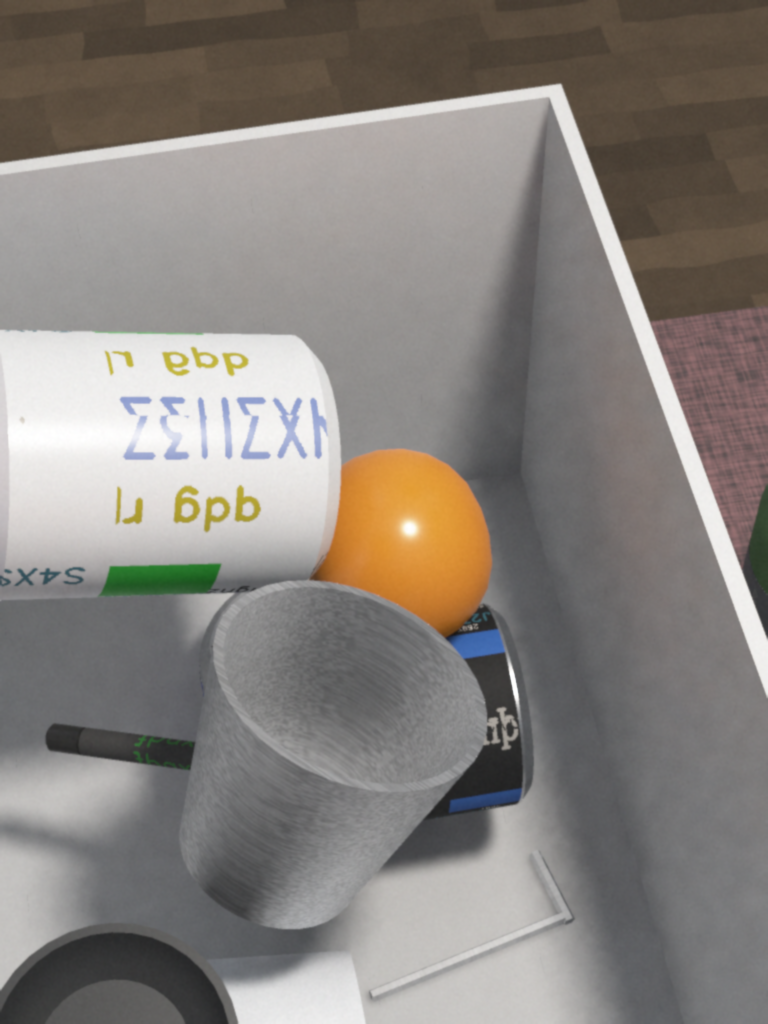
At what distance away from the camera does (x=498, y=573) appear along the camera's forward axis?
2.570 feet

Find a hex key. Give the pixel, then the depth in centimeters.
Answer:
(490,945), 68.1 centimeters

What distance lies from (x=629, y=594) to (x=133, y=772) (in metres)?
0.219

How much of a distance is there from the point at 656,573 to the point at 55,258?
0.794ft

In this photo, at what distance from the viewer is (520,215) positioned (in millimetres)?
684

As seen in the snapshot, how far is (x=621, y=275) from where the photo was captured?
58.9 centimetres

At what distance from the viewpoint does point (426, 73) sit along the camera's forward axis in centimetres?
216.6

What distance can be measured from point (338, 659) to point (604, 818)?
0.601 feet

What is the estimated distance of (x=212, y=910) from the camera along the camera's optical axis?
2.280ft

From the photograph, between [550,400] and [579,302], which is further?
[550,400]

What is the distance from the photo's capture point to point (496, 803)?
0.653 m

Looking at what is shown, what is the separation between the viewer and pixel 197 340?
0.584 meters

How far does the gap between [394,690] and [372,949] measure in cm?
15.1

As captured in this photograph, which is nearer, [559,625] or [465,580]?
[465,580]

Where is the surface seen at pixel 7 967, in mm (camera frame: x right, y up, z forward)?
(-140, -170, 683)

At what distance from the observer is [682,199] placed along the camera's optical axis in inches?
80.21

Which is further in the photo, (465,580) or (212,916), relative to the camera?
(212,916)

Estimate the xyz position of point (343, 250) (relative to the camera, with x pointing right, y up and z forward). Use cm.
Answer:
(-1.5, 9.7, 68.1)
